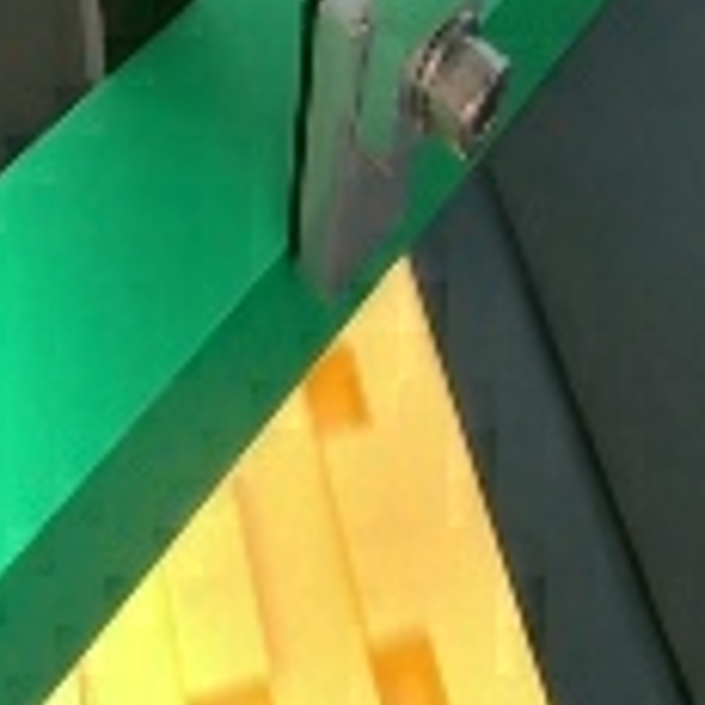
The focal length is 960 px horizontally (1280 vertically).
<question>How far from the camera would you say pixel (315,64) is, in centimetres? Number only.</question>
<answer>12.3</answer>
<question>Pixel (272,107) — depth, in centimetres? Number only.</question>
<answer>16.2</answer>
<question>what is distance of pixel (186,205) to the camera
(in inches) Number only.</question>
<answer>5.9</answer>
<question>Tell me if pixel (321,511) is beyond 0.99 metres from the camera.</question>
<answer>no</answer>
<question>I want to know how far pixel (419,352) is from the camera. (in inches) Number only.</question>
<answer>16.9</answer>
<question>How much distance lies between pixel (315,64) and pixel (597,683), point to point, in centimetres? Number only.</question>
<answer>35.8</answer>
